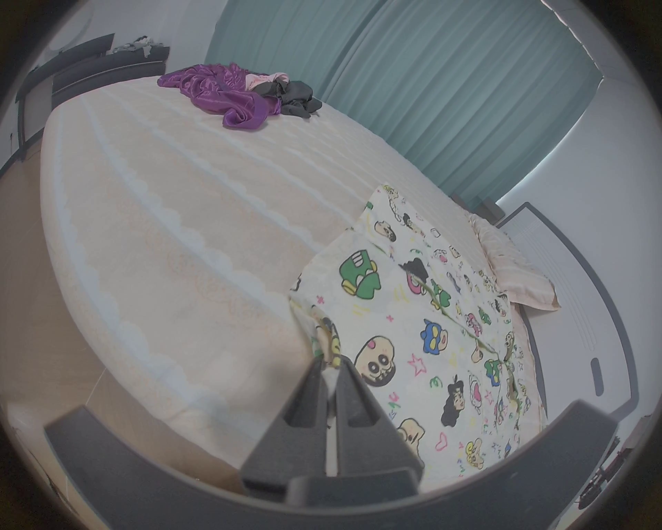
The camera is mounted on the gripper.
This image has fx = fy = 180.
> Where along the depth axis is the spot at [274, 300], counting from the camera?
12.4 centimetres
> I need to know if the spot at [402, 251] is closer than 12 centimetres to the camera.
Nope
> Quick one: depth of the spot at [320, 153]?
32.5 centimetres
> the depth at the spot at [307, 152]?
29.8 centimetres
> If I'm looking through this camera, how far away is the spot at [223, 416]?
7.2 centimetres
